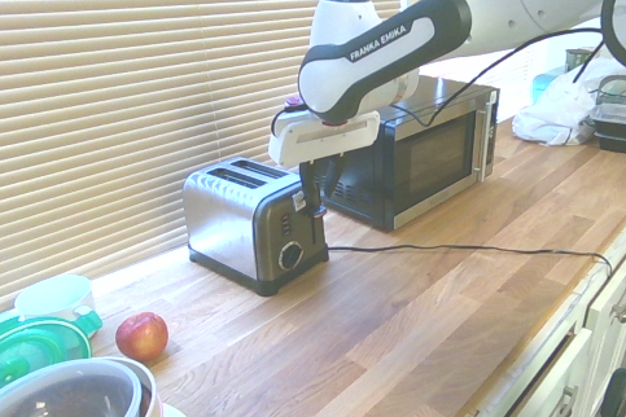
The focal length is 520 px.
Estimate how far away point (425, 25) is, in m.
0.55
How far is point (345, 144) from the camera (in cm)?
88.3
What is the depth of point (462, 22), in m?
0.54
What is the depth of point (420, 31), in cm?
55.5
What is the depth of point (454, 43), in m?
0.55
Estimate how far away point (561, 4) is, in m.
0.50
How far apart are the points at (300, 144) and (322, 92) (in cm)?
18.3
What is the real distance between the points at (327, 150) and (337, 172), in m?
0.07
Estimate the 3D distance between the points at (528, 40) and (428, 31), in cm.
10.6
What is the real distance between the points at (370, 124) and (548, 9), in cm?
42.7
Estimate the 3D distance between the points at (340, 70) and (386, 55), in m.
0.07
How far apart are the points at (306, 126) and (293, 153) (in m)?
0.05
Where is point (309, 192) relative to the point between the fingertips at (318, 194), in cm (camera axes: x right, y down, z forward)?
-1.2, -0.3, -3.6
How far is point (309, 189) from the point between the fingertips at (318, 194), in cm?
4.2
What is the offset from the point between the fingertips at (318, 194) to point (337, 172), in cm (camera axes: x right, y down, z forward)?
3.6, -3.8, -1.9
